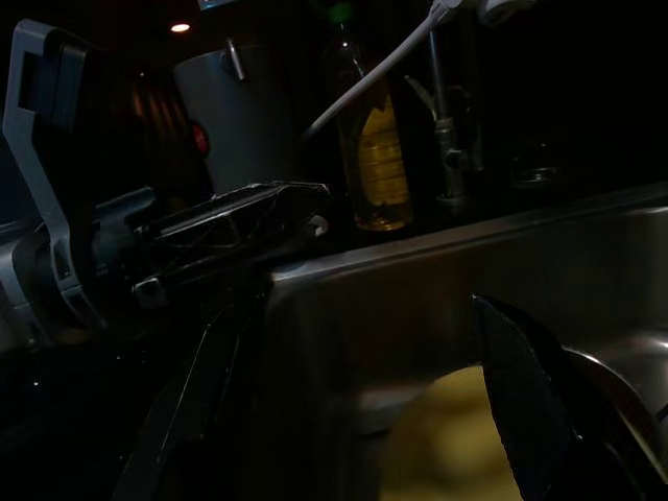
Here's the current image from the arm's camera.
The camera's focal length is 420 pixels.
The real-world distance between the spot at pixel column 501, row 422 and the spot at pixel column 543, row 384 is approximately 19mm.
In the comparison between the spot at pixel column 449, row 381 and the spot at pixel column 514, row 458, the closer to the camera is the spot at pixel column 514, row 458.
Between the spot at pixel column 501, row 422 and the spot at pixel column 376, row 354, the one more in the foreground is the spot at pixel column 501, row 422.
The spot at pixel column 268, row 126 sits 490mm from the camera.
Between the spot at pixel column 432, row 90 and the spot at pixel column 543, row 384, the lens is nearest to the spot at pixel column 543, row 384.
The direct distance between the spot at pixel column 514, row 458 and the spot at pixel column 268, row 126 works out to 455mm.
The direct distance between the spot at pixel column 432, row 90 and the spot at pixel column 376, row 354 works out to 329mm.
